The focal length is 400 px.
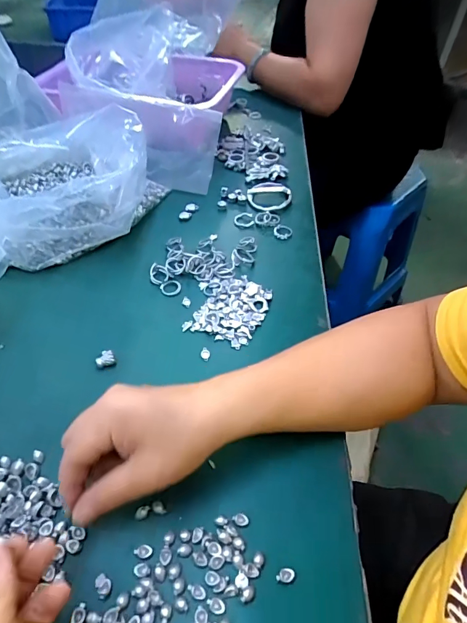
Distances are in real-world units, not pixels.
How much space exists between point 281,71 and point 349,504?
0.664 m

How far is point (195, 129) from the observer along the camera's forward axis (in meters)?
0.535

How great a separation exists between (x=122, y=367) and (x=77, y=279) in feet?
0.436

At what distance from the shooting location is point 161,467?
24.9cm

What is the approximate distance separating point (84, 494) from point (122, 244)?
0.314 metres

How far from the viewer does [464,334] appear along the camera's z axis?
0.277 metres

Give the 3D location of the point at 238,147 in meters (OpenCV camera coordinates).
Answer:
(0.007, -0.253, 0.625)

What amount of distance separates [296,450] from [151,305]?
0.208 metres

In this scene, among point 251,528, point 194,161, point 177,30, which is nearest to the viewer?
point 251,528

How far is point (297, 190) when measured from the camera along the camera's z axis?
1.824 ft

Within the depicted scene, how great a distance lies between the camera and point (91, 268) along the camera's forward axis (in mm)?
462

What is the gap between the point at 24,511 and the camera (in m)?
0.277

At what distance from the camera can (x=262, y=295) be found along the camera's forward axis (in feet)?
1.392

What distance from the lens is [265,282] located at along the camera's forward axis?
440 millimetres

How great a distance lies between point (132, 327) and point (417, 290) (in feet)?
4.462

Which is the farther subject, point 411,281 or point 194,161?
point 411,281

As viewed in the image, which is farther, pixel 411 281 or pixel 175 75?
pixel 411 281

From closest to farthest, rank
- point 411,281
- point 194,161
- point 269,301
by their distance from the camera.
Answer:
point 269,301, point 194,161, point 411,281

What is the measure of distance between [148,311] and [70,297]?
0.081m

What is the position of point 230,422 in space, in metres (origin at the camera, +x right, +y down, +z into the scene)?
(-0.002, 0.073, 0.267)

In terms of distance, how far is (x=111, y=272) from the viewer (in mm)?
457

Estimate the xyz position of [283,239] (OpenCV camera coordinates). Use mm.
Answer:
(61, -88, 494)

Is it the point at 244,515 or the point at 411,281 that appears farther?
the point at 411,281
